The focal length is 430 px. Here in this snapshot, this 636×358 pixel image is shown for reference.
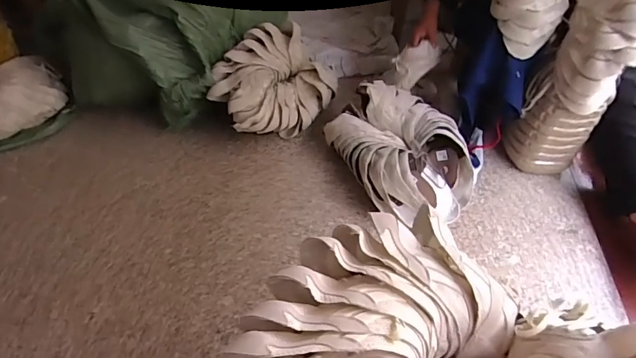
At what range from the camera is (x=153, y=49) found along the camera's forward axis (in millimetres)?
1202

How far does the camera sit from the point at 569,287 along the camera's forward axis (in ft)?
3.289

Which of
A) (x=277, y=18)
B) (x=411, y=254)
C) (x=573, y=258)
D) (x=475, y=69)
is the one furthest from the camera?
(x=277, y=18)

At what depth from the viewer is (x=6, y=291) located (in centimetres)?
91.9

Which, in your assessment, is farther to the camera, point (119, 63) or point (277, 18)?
point (277, 18)

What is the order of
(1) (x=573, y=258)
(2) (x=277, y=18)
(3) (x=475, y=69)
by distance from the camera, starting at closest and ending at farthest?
(1) (x=573, y=258) < (3) (x=475, y=69) < (2) (x=277, y=18)

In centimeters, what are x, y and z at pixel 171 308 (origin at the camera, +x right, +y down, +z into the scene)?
(-31.3, 27.5, 91.8)

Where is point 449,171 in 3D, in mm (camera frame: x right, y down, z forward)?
(356, -20, 1166)

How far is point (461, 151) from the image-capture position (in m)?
1.139

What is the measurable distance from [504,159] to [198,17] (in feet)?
3.283

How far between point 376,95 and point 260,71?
1.159 feet

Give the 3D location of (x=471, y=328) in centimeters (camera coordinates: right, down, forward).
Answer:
(18.7, 18.2, 52.5)

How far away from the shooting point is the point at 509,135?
51.48 inches

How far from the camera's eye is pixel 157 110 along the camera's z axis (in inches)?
51.37

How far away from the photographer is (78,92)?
4.361 feet

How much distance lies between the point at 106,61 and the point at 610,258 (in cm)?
150.0

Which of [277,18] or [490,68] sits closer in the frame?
[490,68]

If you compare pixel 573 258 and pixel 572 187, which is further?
pixel 572 187

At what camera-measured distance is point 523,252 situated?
107.6 centimetres

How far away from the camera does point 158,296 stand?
36.80 inches

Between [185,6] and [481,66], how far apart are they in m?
0.819

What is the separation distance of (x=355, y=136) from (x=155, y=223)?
569 mm

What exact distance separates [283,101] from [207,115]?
0.847 feet
